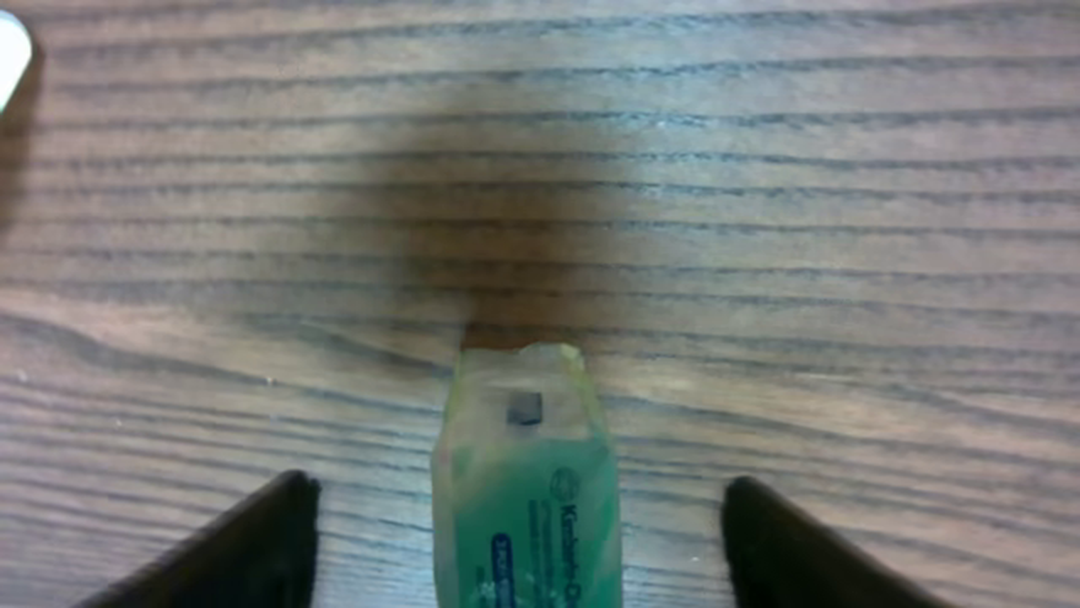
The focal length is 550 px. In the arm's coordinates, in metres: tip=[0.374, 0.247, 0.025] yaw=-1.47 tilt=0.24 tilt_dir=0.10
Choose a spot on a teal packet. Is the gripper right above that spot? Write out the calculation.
Teal packet: at (523, 458)
Going straight down, the gripper lands at: (534, 502)
Error right in the picture ≈ -0.001 m
Error up in the picture ≈ 0.019 m
Picture right, in the arm's axes = (cos(yaw), sin(yaw)) = (cos(-1.47), sin(-1.47)) = (0.101, -0.995)
Picture up, in the arm's axes = (-sin(yaw), cos(yaw)) = (0.995, 0.101)
Move = error right × picture right + error up × picture up = -0.001 × (0.101, -0.995) + 0.019 × (0.995, 0.101) = (0.019, 0.003) m
Goal = tip + move = (0.374, 0.247) + (0.019, 0.003) = (0.393, 0.250) m
Distance to move = √(0.019² + 0.003²) = 0.019 m
Lined up (within 0.02 m)? 0.019 < 0.02, so yes
